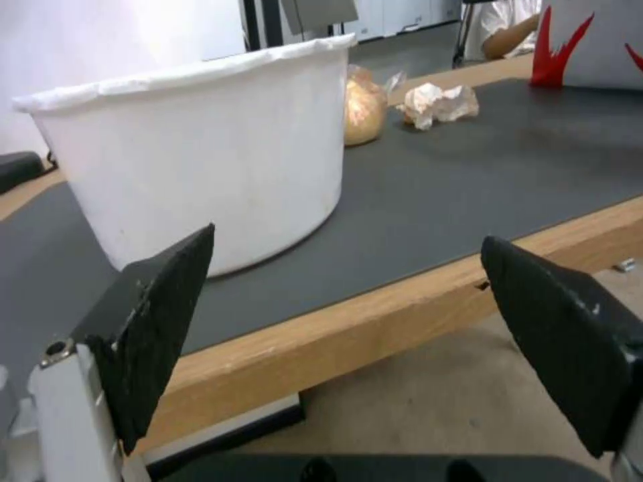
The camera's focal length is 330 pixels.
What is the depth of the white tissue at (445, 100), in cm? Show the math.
Actual span ≈ 8.6 cm
Opposite edges: (404, 112), (474, 93)
Apparent span = sqrt((474 - 404)^2 + (112 - 93)^2) = 73 px
Depth = focal length * actual span / apparent span = 330 * 8.6 / 73 = 38.9 cm
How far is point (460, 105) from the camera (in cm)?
39.9
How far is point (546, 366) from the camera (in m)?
0.089
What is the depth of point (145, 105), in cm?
14.2
